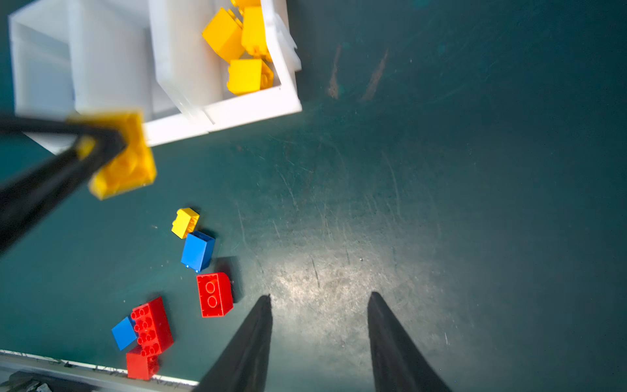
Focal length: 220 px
### How far is the yellow brick at (x=251, y=76) to the yellow lego at (x=223, y=30) in cm?
approx. 6.4 cm

### For the blue brick at (x=199, y=242), is its width over 2 cm? Answer yes or no.
yes

